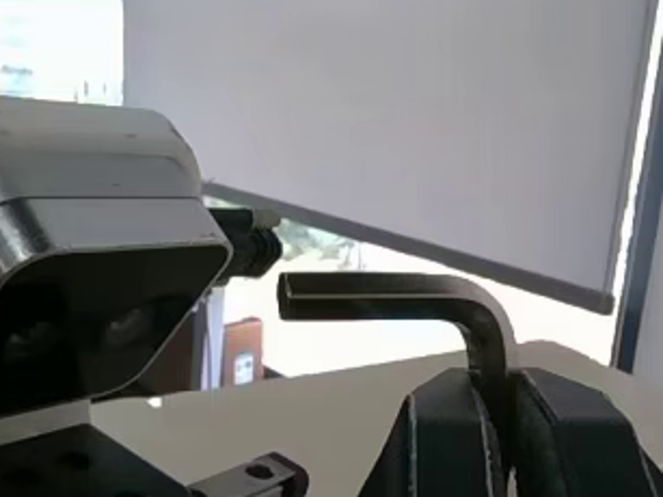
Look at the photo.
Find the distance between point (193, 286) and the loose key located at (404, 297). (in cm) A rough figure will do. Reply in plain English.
That's roughly 5 cm.
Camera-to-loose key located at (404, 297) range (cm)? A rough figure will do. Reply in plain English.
Close to 10 cm.
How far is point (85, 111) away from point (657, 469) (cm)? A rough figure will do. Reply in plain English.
Just about 10 cm.
